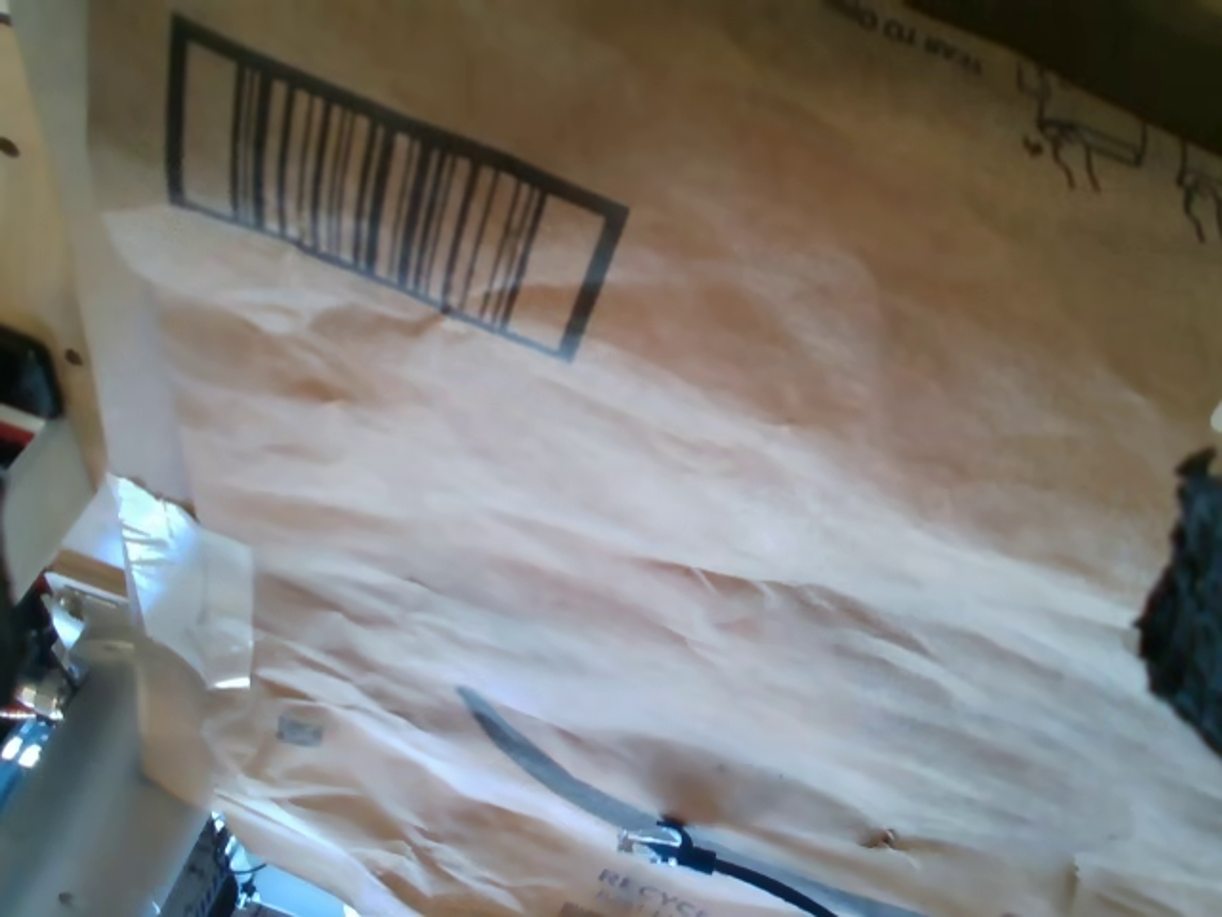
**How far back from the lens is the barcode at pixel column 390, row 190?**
0.178 m from the camera.

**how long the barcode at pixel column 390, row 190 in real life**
Looks like 0.071 m.

